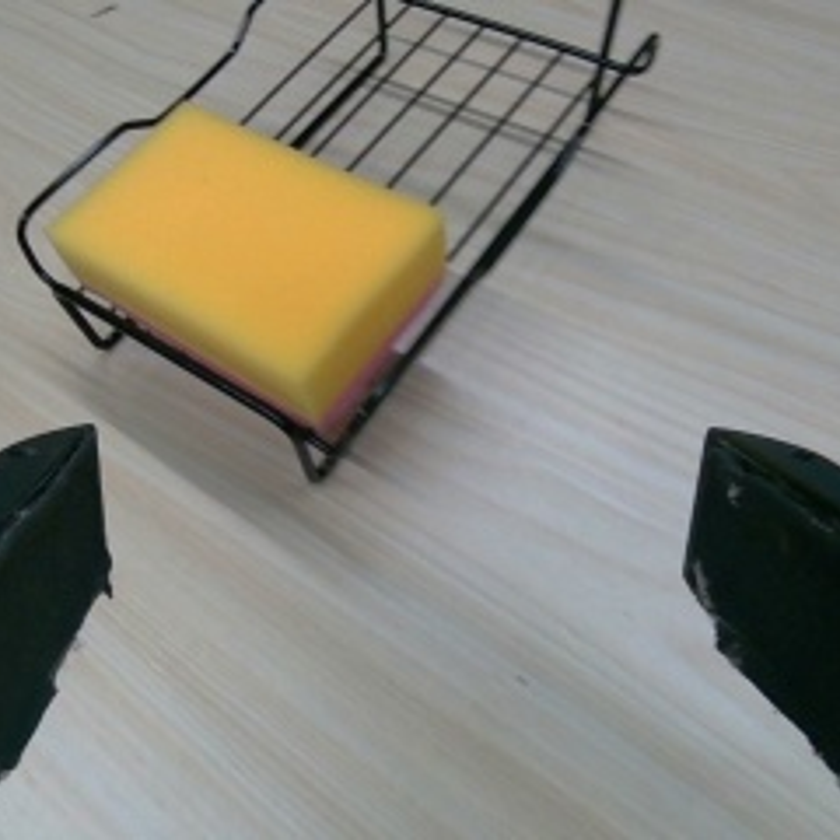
Which way must the rack at <439, 99> move to reach the sponge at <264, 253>, left or right?
Left.
The sponge stays put while the rack at <439, 99> is moved to it. Is that move closer to the camera or farther from the camera?
Closer.
Is the sponge less wide than 2 inches? Answer yes or no.
No.
which way does the rack at <439, 99> move in the image to get to the sponge, up or down?
Down.
